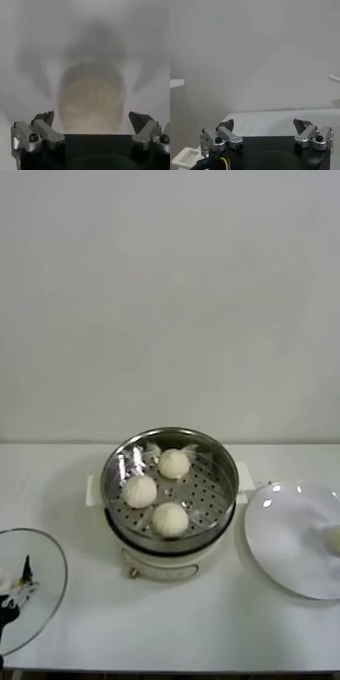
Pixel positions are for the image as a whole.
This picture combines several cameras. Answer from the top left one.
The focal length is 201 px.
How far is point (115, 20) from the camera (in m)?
0.26
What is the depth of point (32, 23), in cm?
25.1
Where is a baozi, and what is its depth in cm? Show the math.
Position in the image: (91, 99)
Endpoints: (58, 97), (125, 97)
Size in the image = 125 − 58 = 67 px
Real size ≈ 8.7 cm
Depth = focal length × real size ÷ size in the image = 201 × 8.7 ÷ 67 = 26.1 cm
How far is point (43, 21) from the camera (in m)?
0.25
